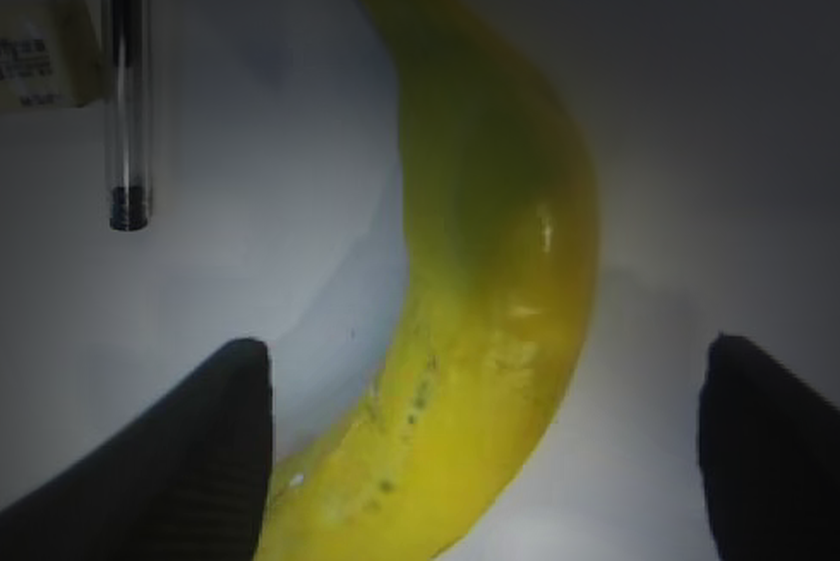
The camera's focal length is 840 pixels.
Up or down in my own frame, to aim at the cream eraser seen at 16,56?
up
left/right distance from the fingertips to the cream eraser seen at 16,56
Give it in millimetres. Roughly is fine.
95mm left
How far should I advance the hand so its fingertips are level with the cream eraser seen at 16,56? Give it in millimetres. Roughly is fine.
approximately 69mm
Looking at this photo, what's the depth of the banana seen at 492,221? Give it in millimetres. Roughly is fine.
approximately 137mm
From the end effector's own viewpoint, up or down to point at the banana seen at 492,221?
up
